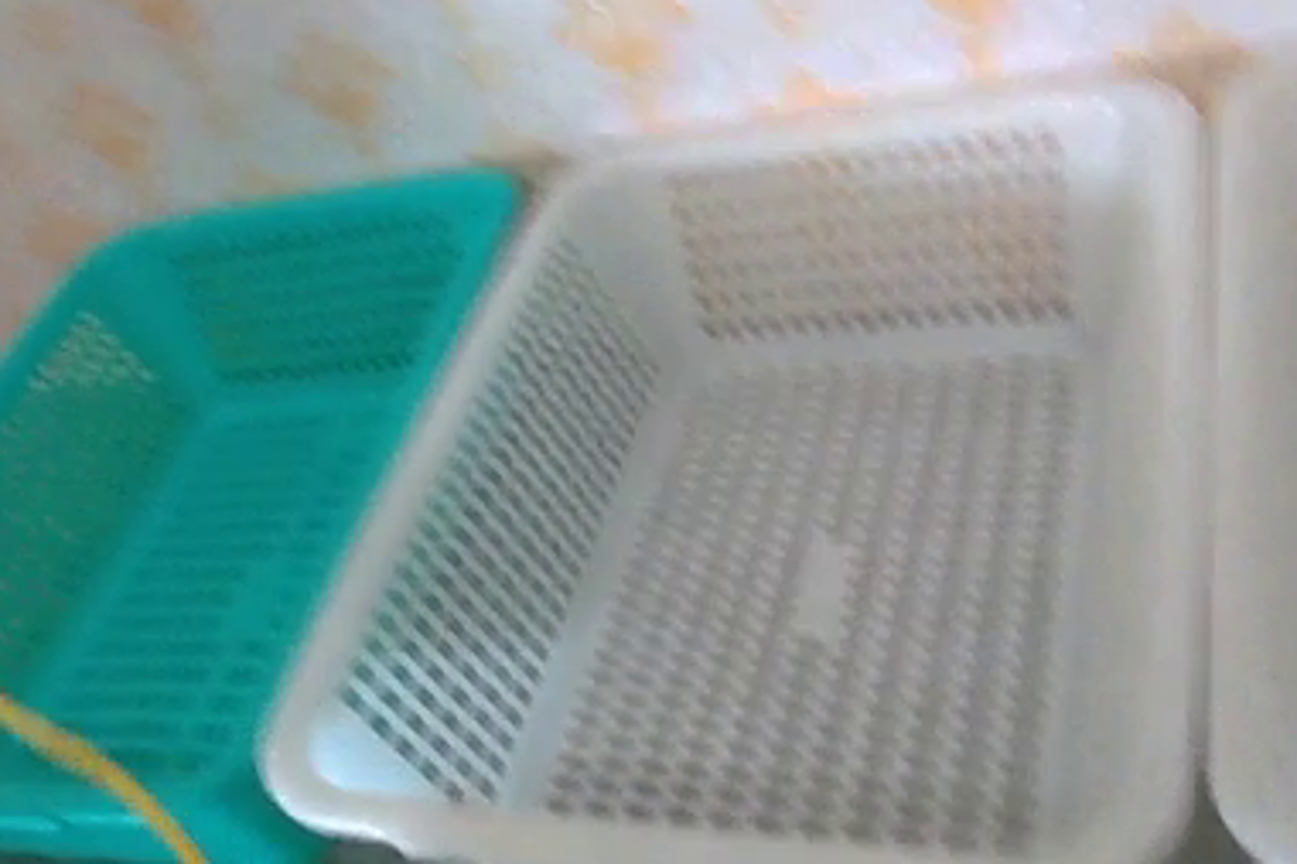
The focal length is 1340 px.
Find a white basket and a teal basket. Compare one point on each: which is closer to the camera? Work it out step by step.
White basket: pixel (776, 575), depth ≈ 52.6 cm
Teal basket: pixel (114, 541), depth ≈ 68.0 cm
Comparison: 52.6 < 68.0
Answer: white basket
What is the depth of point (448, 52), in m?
0.59
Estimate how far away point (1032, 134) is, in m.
0.52
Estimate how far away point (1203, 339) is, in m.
0.40
